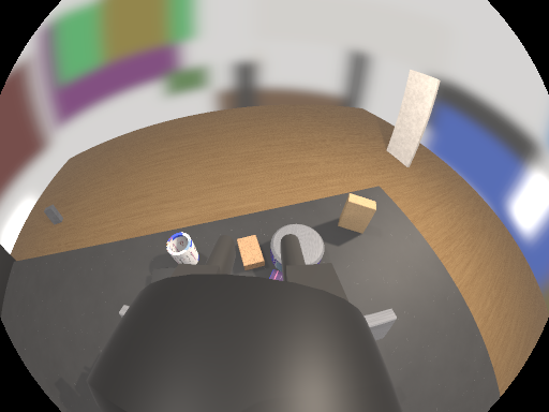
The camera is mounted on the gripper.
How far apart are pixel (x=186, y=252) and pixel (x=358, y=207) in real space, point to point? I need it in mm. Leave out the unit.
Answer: 291
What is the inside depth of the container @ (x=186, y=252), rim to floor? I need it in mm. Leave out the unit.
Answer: 44
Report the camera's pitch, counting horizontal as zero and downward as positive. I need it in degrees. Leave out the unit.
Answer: 45
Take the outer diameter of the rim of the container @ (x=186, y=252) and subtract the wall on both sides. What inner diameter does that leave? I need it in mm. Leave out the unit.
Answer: 33
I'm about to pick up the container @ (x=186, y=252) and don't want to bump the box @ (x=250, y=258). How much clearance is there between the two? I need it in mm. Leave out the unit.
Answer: 71
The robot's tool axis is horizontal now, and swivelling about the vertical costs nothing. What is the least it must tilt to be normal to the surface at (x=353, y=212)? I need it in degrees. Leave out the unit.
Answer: 0
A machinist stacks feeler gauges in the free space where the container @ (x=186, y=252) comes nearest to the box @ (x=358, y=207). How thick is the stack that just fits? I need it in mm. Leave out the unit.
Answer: 264
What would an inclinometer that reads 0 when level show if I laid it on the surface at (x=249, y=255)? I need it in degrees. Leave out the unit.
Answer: 0
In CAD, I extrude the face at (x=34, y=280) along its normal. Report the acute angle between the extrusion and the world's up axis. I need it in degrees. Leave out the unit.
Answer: 0
